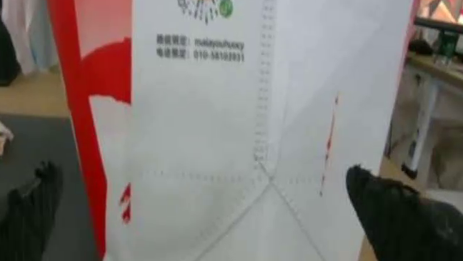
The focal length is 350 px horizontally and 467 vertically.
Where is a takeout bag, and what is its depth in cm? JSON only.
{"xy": [236, 134], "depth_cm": 23.7}
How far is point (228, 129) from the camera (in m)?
0.235
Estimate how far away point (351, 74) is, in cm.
23.8
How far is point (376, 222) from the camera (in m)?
0.109
